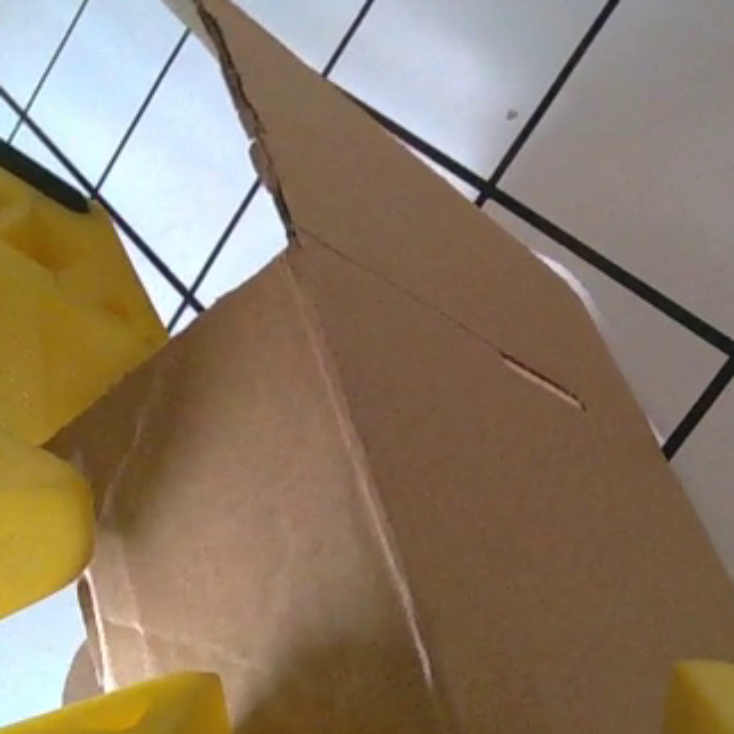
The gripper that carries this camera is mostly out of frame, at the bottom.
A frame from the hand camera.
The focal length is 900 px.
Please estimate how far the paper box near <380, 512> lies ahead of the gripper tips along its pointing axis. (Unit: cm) 0.7 cm
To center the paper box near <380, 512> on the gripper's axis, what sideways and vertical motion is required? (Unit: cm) Left 0.6 cm; up 2.0 cm
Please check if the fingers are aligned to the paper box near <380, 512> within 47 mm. Yes
